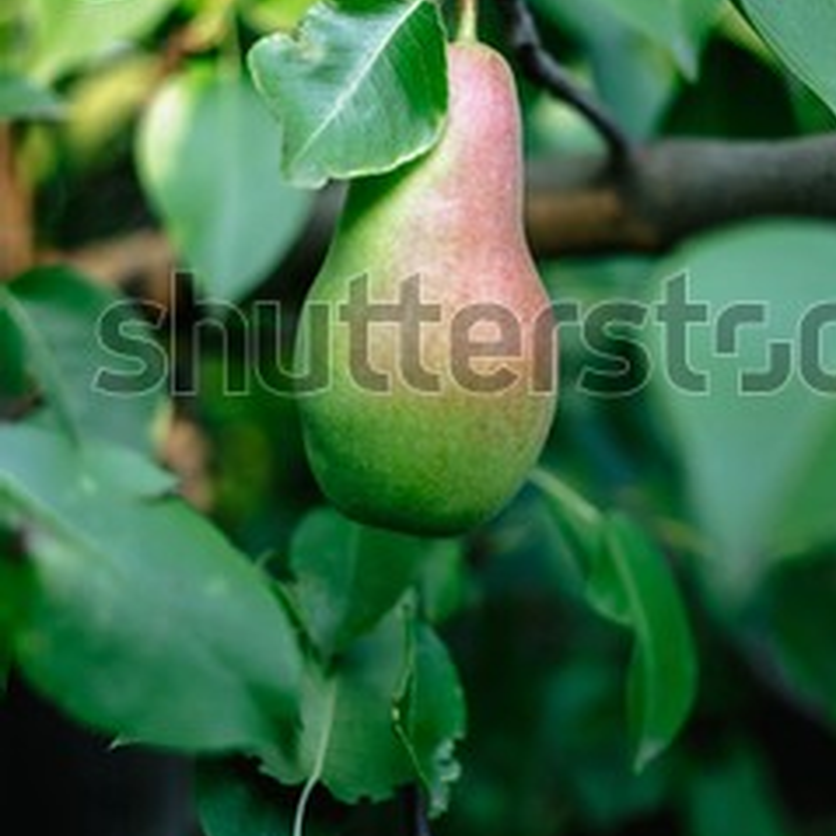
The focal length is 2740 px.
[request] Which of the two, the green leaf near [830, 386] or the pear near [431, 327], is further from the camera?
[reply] The pear.
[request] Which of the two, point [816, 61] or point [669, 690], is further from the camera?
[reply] Point [669, 690].
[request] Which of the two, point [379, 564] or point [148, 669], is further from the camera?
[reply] Point [379, 564].
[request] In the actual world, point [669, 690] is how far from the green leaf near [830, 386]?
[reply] 0.279 meters.
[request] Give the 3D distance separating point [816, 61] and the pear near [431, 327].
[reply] 0.092 meters.
